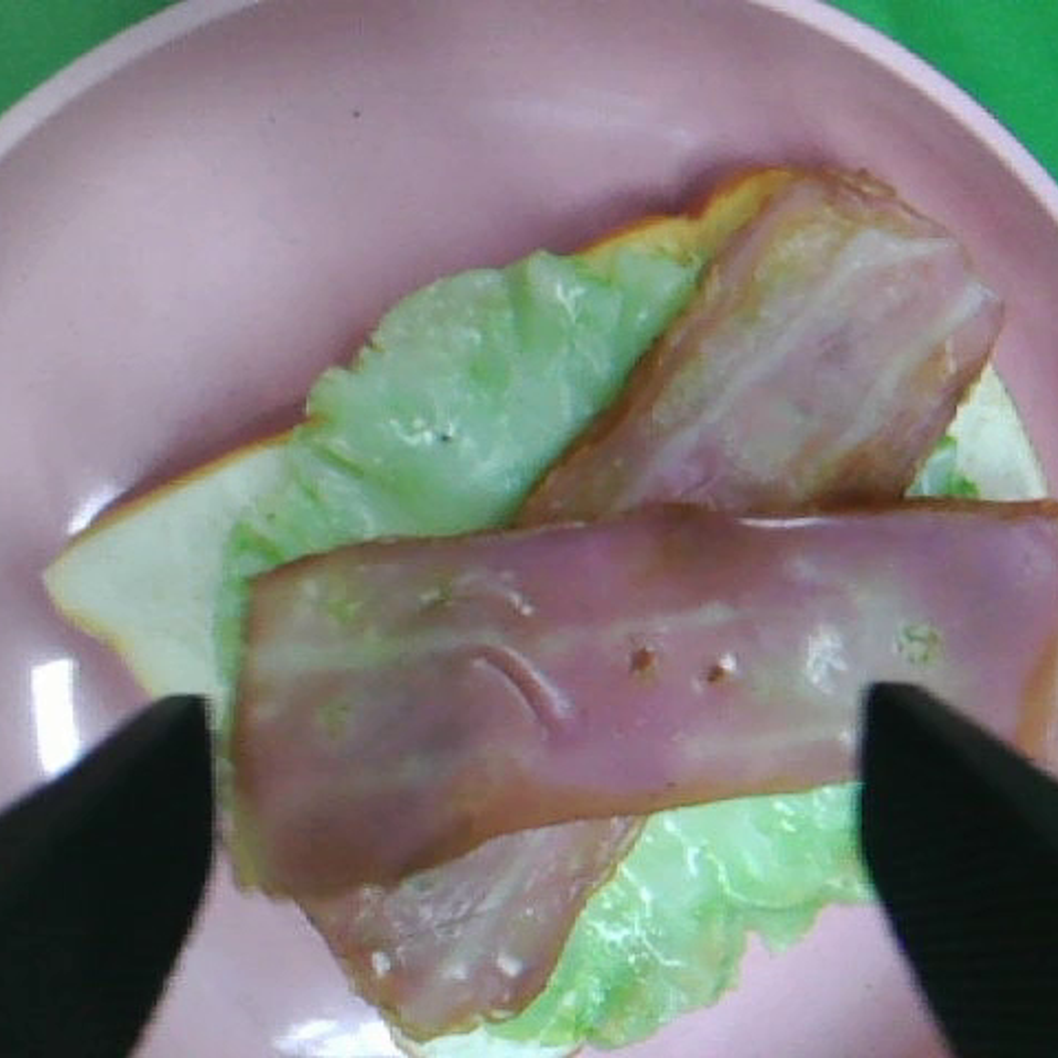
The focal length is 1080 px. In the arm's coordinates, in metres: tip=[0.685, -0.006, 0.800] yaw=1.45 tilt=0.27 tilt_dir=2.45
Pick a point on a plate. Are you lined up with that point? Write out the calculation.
Plate: pixel (115, 296)
Going straight down, the gripper lands at: (501, 687)
Error right in the image ≈ -0.055 m
Error up in the image ≈ 0.051 m
Image right, in the arm's axes = (cos(yaw), sin(yaw)) = (cos(1.45), sin(1.45)) = (0.121, 0.993)
Image up, in the arm's axes = (-sin(yaw), cos(yaw)) = (-0.993, 0.121)
Move = error right · image right + error up · image up = -0.055 · (0.121, 0.993) + 0.051 · (-0.993, 0.121) = (-0.057, -0.048) m
Goal = tip + move = (0.685, -0.006) + (-0.057, -0.048) = (0.628, -0.054) m
Length of the move = √((-0.057)² + (-0.048)²) = 0.075 m
Lined up (within 0.02 m)? 0.075 ≥ 0.02, so no
